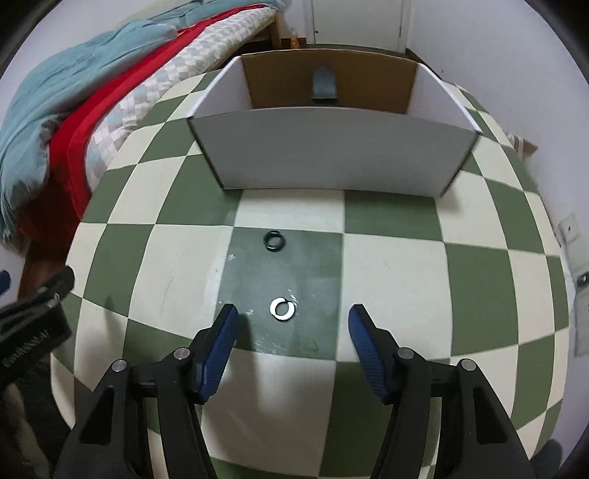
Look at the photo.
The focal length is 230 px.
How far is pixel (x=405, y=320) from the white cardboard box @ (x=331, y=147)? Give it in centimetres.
From pixel (x=405, y=320) to the white cardboard box @ (x=331, y=147) it is 11.3 cm.
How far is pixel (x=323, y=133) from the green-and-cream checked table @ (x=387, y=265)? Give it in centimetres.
From pixel (x=323, y=133) to the green-and-cream checked table @ (x=387, y=265) it is 8.8 cm.
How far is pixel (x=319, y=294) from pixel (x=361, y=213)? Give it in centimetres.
From pixel (x=319, y=294) to pixel (x=361, y=213) it is 6.4 cm.
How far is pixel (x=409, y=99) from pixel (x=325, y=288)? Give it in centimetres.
From pixel (x=409, y=99) to pixel (x=325, y=288) it is 20.8 cm.
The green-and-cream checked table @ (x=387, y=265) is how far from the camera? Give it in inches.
Along the camera's viewing axis, the green-and-cream checked table @ (x=387, y=265) is 5.3 in out.
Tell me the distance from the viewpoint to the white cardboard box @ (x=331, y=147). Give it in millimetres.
The white cardboard box @ (x=331, y=147) sits 126 mm from the camera.
